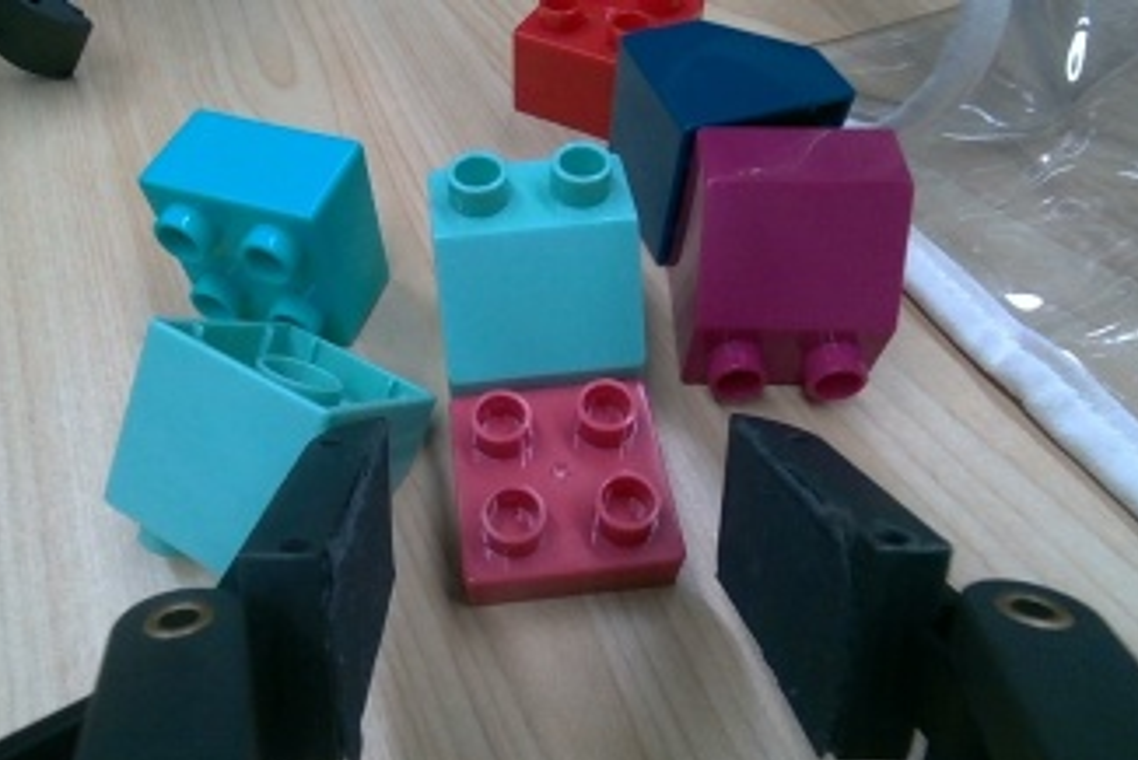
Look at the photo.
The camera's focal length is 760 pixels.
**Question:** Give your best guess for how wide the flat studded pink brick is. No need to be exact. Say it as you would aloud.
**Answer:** Three centimetres

